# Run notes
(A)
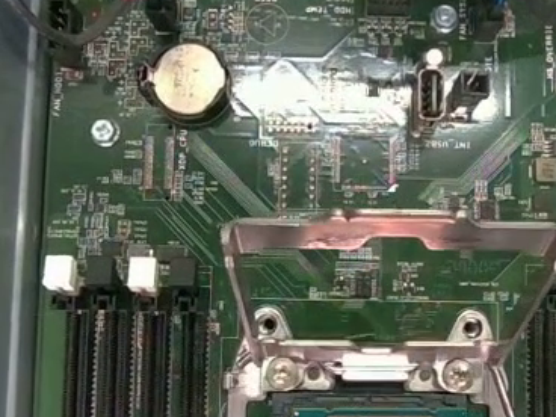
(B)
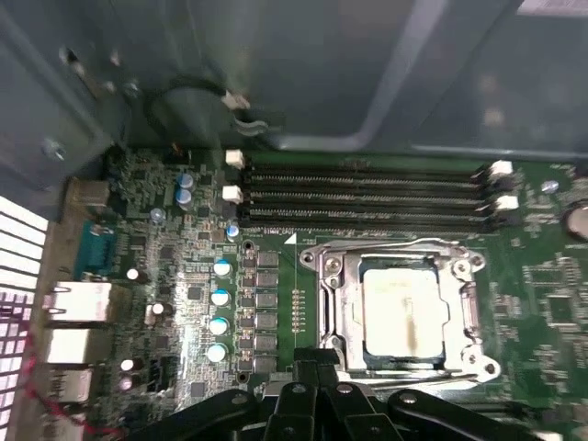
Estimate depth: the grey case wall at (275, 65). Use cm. 15.4 centimetres
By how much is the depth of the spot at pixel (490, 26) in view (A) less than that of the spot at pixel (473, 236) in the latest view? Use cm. 4.2 centimetres
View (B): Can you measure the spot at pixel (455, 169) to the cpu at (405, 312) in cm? 9.4 centimetres
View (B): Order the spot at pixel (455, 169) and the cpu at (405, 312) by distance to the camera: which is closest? the cpu at (405, 312)
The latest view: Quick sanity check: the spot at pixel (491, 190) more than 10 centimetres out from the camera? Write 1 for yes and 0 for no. 1
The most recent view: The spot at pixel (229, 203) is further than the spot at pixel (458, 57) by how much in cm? 5.0 centimetres
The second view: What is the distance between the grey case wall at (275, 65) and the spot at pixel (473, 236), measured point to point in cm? 14.4 centimetres
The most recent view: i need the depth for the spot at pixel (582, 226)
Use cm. 20.7 centimetres
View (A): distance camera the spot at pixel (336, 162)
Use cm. 16.9 centimetres
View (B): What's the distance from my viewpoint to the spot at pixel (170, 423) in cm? 9.4 centimetres
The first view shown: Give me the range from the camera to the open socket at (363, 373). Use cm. 15.4 centimetres
